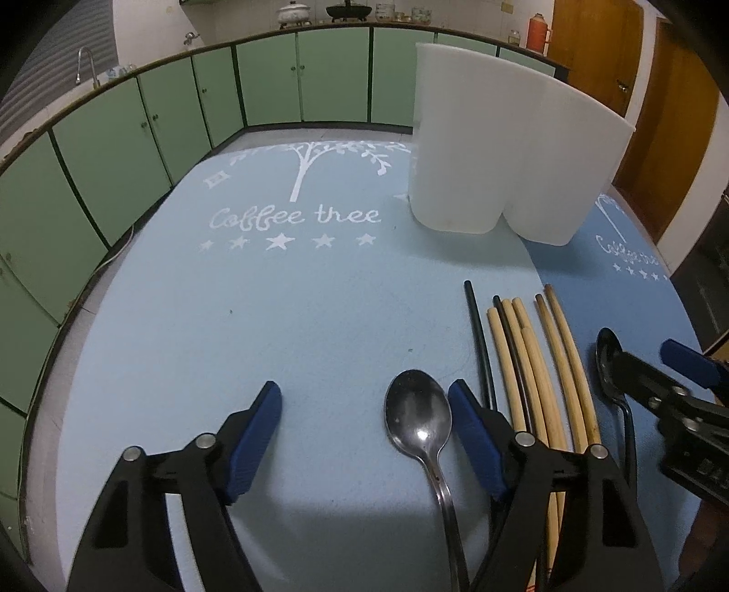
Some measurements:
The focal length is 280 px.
**What's the distance between point (187, 209) and point (381, 138)? In cm, please. No need to be exact.**
161

**In this picture, how far from the camera is point (381, 138)? In cm, please. No need to be exact.**
147

**How far does point (187, 209) lie from the point of view of this shot? In cm, please. No need to be exact.**
20

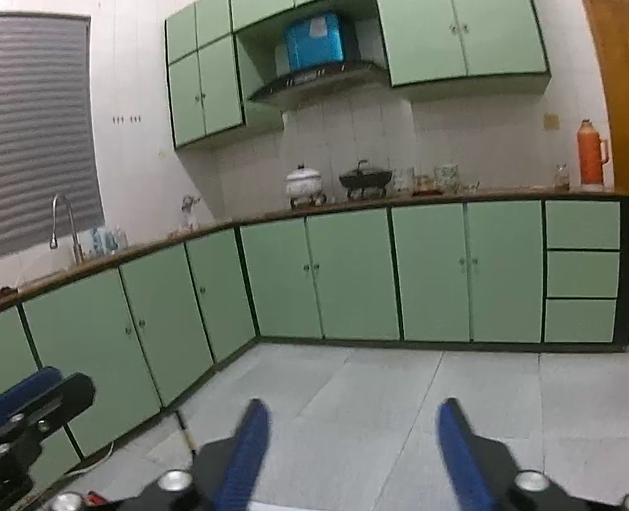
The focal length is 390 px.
**What's the distance between point (282, 146) and point (603, 153)? In cm, please. No need to be exact.**
200

**In this picture, how far from the camera is point (160, 428)? In cm, please. No need to be exact.**
152

**How far does point (603, 153) lie from the point of view of this shot? In cm, please. No need to be exact.**
149

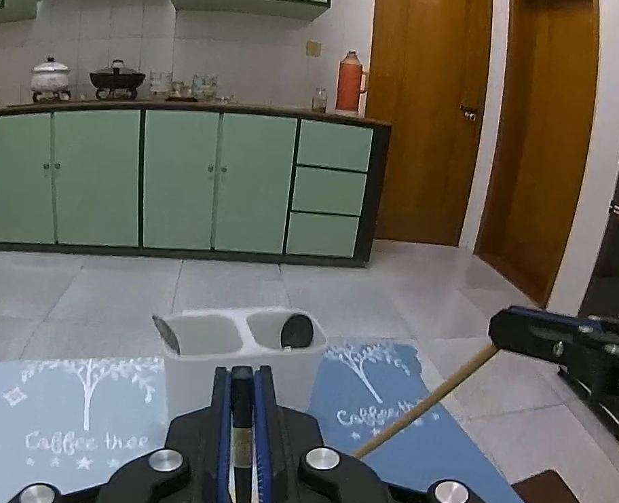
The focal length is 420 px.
**What's the distance between point (176, 299) and point (63, 311)? In cm, please. No need to be exact.**
48

**In this picture, how far from the camera is point (417, 47)? In cm, please. No need to be exact.**
239

**How far does point (63, 311) lie from the point of view of this shot? In cm, please. No need to be exact.**
140

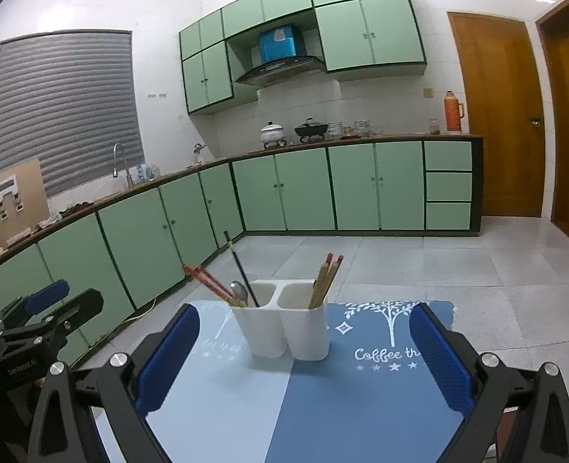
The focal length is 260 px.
**What's the distance between point (334, 98) and point (199, 172)? In cm, please. No need to be exact.**
140

**In this picture, how far from the camera is point (397, 204)? In cm, please. No need to be exact.**
180

**How far does point (226, 325) lie from the point of view of this shot? In cm, please. No need to be exact.**
51

